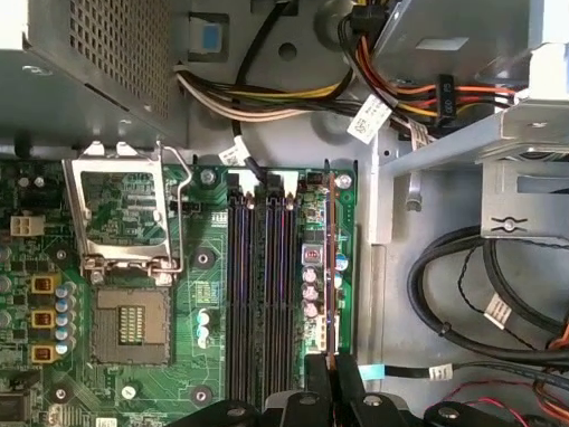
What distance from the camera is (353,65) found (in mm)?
189

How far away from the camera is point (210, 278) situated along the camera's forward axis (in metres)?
0.237

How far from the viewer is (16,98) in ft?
0.454

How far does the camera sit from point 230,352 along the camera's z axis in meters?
0.232

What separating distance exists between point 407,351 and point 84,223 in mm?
190

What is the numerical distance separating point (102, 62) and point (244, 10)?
136 mm

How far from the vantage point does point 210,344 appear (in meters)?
0.237

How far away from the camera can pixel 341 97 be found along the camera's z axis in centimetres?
24.1

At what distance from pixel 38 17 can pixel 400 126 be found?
0.574ft

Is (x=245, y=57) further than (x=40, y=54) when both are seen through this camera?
Yes

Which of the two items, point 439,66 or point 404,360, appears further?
point 404,360

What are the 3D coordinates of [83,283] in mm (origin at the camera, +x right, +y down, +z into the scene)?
(-107, 37, 237)

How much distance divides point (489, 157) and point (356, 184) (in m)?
0.075

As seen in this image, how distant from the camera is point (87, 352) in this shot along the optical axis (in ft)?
0.777

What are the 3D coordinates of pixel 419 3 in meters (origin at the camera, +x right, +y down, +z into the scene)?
(0.045, -0.070, 0.147)

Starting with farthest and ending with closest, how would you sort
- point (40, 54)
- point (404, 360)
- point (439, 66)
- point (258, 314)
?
1. point (404, 360)
2. point (258, 314)
3. point (439, 66)
4. point (40, 54)

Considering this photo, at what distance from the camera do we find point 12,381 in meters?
0.236

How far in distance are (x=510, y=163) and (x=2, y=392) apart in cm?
28.1

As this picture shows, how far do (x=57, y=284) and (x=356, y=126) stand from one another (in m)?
0.174

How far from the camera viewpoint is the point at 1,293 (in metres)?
0.236

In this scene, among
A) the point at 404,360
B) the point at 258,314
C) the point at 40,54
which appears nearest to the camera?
the point at 40,54

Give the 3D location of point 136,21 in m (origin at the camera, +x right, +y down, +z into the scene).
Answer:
(-0.053, -0.069, 0.162)
